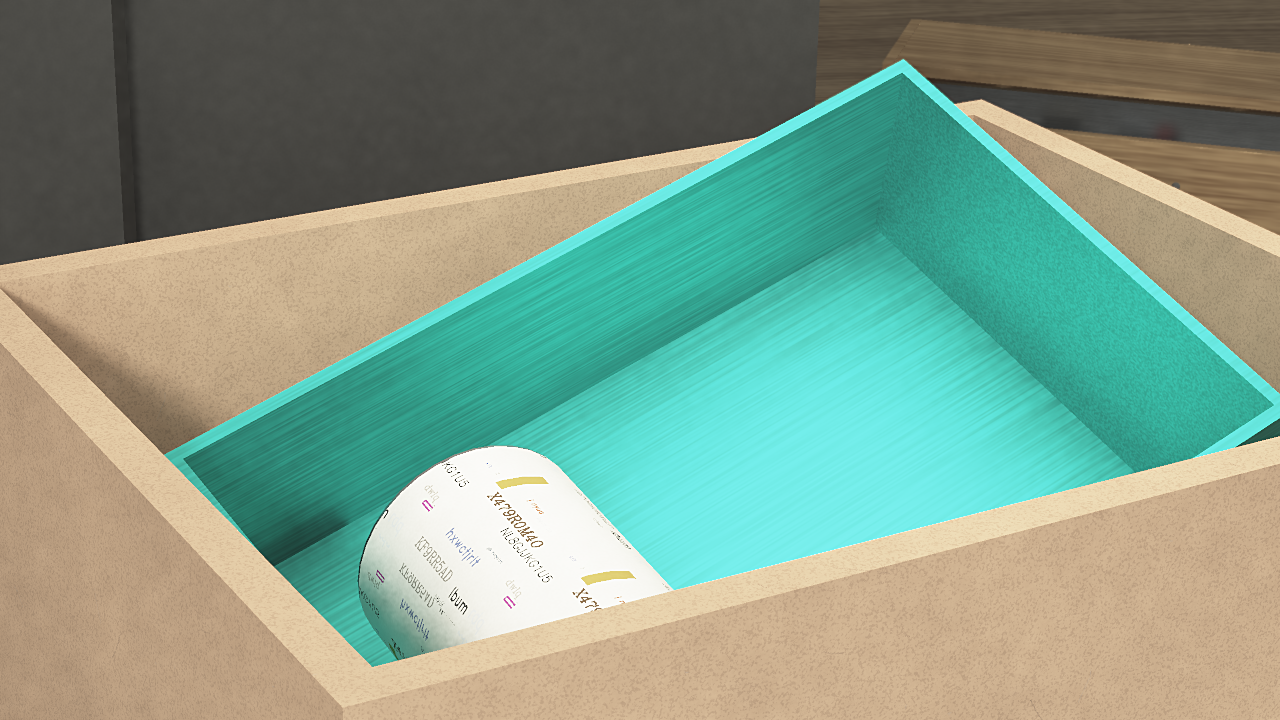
Which of pixel (155, 17) and pixel (504, 515) is the camera farther from?
pixel (155, 17)
camera to pixel (116, 84) distance pls
Measure in centimeters. Roughly is fine.
105
Distance of pixel (452, 631) relative to pixel (776, 548)? Measure in centimeters. Roughly is fine.
15
Of pixel (365, 534) and pixel (228, 222), which is a longer way from the camera?
pixel (228, 222)
